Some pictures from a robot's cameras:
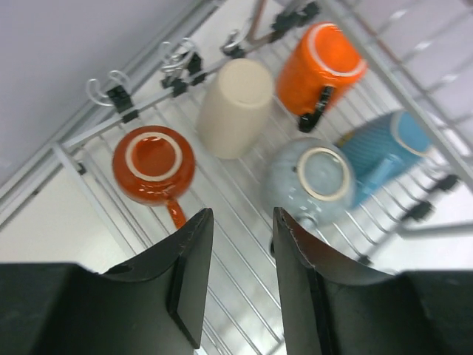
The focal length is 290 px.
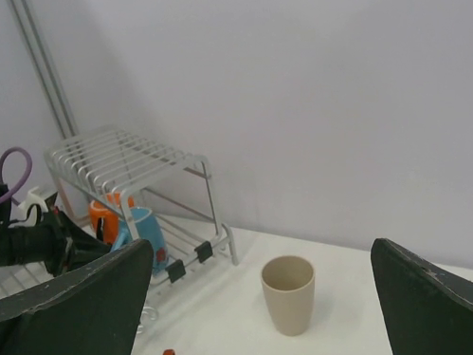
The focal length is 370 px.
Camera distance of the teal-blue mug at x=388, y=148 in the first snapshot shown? 29.1 cm
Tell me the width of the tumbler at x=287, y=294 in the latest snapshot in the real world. 7.0 cm
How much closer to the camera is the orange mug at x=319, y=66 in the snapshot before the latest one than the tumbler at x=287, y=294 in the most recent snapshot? 19.0 cm
